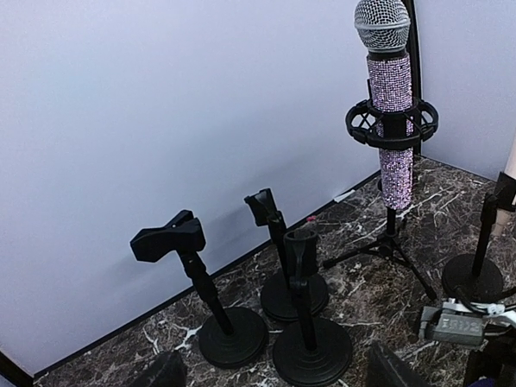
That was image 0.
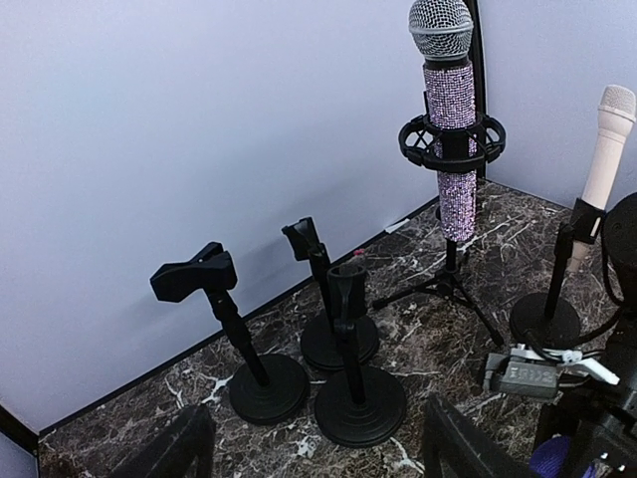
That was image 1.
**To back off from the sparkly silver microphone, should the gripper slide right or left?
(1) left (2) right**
1

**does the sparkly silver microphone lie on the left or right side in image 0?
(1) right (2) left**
1

